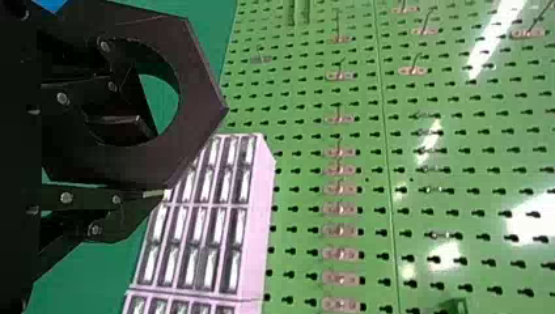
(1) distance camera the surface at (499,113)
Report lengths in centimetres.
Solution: 67.7
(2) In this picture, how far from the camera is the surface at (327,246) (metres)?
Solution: 0.624
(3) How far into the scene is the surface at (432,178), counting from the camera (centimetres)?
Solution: 63.8
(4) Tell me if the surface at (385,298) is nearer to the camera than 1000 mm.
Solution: Yes.
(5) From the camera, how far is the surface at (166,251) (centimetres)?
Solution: 53.8
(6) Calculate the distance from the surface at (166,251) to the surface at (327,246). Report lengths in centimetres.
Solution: 33.4
